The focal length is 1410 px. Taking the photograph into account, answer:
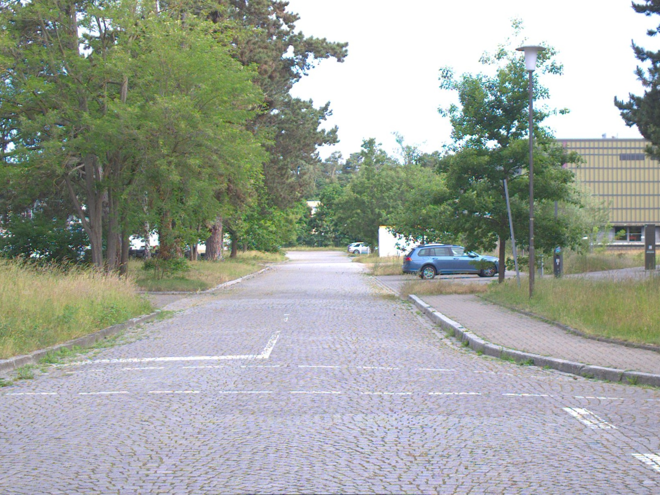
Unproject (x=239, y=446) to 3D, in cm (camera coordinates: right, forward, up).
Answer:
(-66, 1021, -143)

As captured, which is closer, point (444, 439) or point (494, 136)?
point (444, 439)

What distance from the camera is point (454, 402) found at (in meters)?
13.3

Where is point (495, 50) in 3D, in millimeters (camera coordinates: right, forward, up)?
(4913, 41976, 5789)

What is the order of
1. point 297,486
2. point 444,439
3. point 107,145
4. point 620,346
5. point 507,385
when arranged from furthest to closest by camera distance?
point 107,145
point 620,346
point 507,385
point 444,439
point 297,486

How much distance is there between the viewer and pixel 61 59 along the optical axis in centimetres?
4395

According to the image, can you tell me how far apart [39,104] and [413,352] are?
27.4m

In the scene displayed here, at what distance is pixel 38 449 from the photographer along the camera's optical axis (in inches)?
402

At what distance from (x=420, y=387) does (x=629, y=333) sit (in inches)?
270

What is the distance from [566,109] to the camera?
40.9 meters

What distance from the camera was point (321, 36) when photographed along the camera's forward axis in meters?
57.1

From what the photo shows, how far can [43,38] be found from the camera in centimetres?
5198

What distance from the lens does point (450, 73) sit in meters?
42.1

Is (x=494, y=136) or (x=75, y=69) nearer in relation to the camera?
(x=494, y=136)

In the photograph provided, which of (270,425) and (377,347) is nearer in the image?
(270,425)

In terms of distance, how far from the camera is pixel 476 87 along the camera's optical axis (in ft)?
135

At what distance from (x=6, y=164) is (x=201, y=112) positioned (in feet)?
48.3

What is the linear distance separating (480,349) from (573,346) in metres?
1.63

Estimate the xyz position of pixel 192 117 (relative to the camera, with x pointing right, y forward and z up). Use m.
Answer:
(-4.53, 46.36, 4.25)

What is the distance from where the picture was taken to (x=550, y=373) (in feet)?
58.5

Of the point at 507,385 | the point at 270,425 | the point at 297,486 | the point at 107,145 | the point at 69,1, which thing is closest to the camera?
the point at 297,486

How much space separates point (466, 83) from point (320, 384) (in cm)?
2772

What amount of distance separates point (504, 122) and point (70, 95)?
1360 cm
